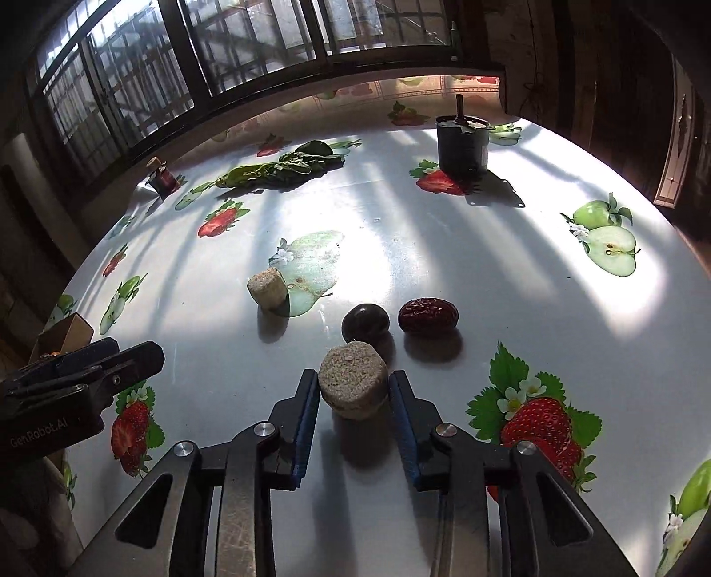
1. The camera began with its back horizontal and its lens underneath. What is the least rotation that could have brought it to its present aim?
~43°
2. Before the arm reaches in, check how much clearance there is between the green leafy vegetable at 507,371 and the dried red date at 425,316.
~27 mm
